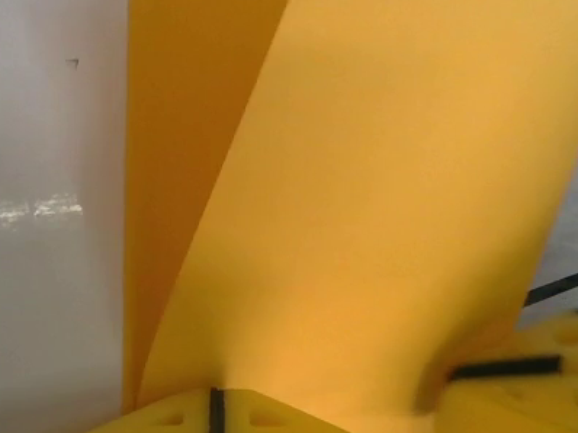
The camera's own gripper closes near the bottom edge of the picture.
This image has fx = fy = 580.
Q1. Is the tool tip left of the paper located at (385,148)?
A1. Yes

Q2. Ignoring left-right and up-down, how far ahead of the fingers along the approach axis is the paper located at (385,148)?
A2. Approx. 0.8 inches

